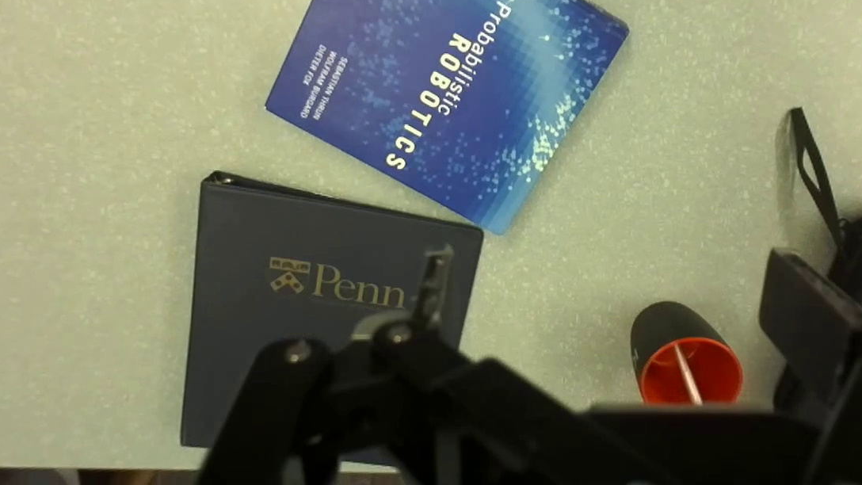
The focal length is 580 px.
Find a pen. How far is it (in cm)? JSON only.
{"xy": [687, 372], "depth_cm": 53.5}
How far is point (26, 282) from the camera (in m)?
0.594
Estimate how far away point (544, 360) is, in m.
0.607
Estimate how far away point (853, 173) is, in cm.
53.8
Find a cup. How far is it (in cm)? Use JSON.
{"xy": [673, 322], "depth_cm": 53.3}
